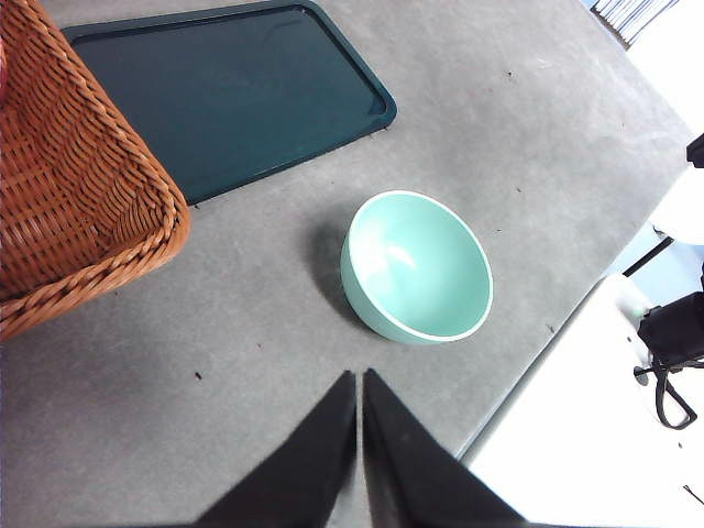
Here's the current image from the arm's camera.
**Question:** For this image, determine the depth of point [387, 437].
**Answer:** 8.8 cm

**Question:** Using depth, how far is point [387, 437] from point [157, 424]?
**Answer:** 23.8 cm

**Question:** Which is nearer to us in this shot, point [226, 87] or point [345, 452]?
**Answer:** Point [345, 452]

